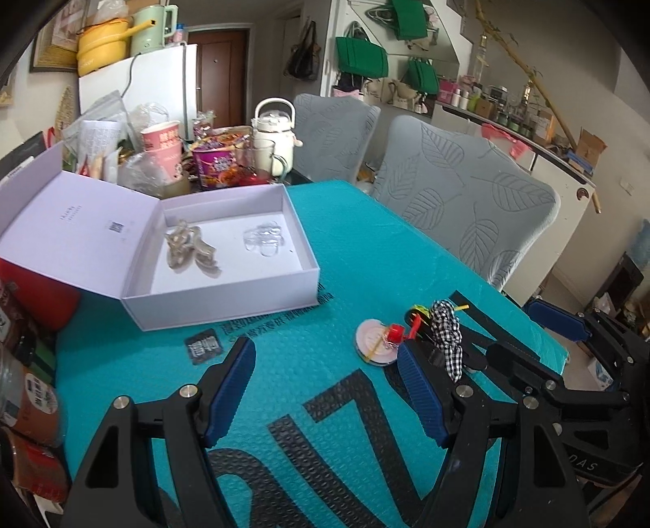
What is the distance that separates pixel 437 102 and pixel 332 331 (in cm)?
168.0

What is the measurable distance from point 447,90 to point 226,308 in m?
1.75

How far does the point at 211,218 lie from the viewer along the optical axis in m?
0.38

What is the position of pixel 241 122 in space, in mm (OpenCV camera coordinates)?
(-1236, -2310, 3110)

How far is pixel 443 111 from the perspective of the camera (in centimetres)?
120.0

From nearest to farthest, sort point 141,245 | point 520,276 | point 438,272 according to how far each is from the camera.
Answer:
point 141,245 → point 438,272 → point 520,276

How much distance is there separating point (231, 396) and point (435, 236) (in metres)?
0.51

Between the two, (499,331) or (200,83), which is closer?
(499,331)

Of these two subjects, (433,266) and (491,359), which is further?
(433,266)

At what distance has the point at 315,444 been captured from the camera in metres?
0.17

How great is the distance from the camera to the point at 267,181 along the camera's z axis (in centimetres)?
46.7

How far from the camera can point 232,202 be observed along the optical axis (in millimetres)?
377

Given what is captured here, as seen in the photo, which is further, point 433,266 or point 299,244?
point 433,266

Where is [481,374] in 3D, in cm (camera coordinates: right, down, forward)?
(17.9, 11.4, 22.7)

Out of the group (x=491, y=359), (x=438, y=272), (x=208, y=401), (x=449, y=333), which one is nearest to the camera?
(x=208, y=401)

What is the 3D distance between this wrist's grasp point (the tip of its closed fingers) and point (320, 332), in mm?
129

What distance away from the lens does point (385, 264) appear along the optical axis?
1.135ft

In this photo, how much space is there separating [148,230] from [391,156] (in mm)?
520

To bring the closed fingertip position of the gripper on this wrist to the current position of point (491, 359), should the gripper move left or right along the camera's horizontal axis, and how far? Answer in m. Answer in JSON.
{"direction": "right", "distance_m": 0.103}

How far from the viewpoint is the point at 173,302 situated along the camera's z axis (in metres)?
0.21

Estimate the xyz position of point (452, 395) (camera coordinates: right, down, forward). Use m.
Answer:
(0.044, 0.041, 0.069)

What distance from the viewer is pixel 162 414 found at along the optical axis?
2.40 inches

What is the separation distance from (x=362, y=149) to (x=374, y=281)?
1.712 feet

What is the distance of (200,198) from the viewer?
352mm

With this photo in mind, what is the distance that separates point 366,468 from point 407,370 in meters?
0.14

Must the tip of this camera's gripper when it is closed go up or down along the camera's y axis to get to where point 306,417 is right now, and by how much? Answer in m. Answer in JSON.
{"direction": "down", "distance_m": 0.088}

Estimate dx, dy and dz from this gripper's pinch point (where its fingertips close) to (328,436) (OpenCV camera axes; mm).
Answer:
(4, 101, 49)
